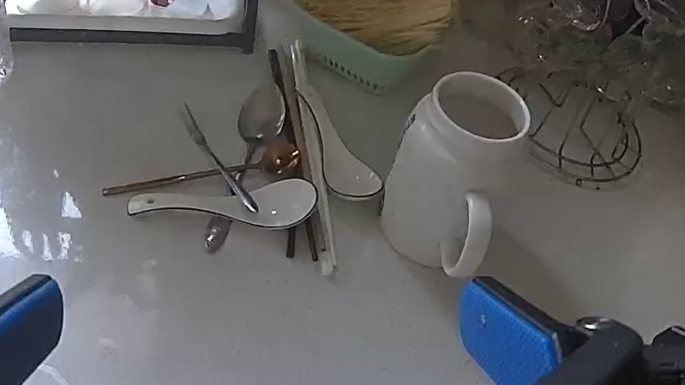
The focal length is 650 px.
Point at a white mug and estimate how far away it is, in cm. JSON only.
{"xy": [433, 162], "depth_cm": 39.8}
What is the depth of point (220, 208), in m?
0.47
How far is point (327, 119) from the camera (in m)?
0.54
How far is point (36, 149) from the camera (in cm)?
49.7
